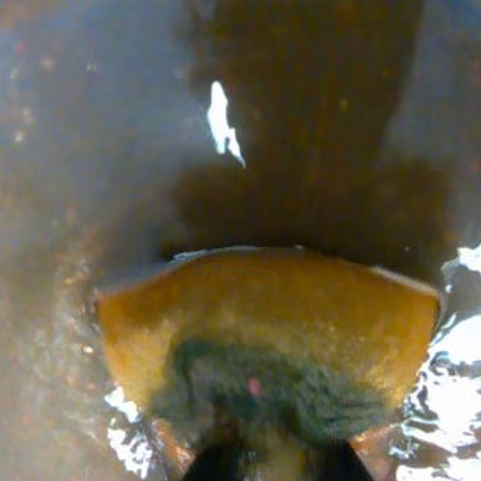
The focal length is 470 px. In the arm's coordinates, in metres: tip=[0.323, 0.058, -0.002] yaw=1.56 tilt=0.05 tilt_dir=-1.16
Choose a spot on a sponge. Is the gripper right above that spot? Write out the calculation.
Sponge: pixel (266, 332)
Where the gripper would land: (275, 415)
Error right in the image ≈ 0.000 m
Error up in the image ≈ 0.027 m
Image right, in the arm's axes = (cos(yaw), sin(yaw)) = (cos(1.56), sin(1.56)) = (0.011, 1.000)
Image up, in the arm's axes = (-sin(yaw), cos(yaw)) = (-1.000, 0.011)
Move = error right · image right + error up · image up = 0.000 · (0.011, 1.000) + 0.027 · (-1.000, 0.011) = (-0.027, 0.000) m
New position = tip + move = (0.323, 0.058) + (-0.027, 0.000) = (0.296, 0.058) m
Length of the move = √((-0.027)² + 0.000²) = 0.027 m
Lined up (within 0.02 m)? 0.027 ≥ 0.02, so no
